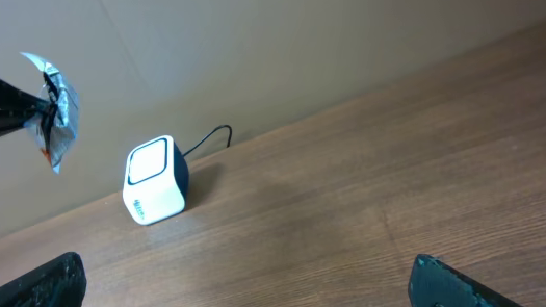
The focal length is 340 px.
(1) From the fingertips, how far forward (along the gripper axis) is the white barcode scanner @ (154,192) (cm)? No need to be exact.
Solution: 35
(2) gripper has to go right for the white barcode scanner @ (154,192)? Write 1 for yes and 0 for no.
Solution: 0
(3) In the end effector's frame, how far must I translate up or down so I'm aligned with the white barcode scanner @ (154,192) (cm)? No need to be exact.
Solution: down: 20
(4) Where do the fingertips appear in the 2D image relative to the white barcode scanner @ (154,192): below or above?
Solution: below
